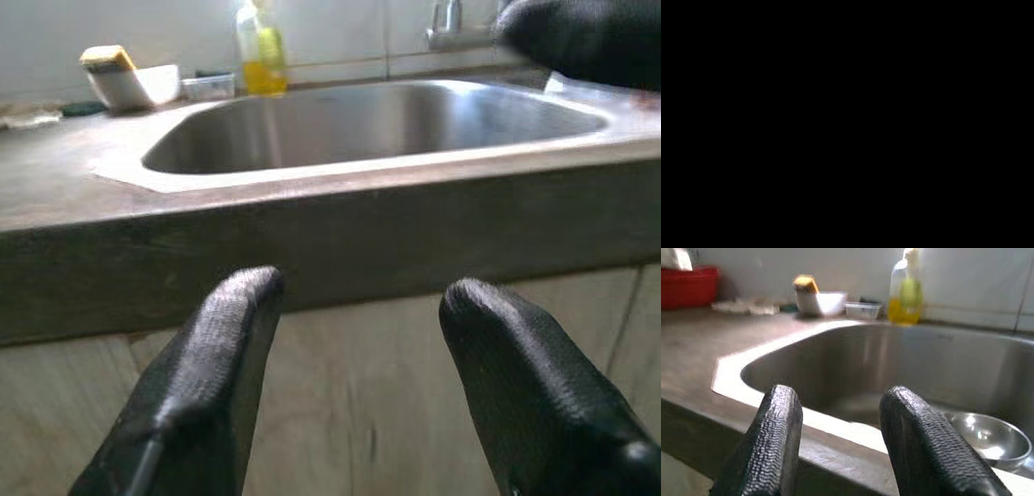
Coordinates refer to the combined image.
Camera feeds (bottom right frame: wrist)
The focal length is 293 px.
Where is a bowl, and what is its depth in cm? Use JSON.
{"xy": [988, 436], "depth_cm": 51.2}
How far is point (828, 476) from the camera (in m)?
0.189
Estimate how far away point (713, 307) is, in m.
0.858
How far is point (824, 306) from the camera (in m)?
0.692
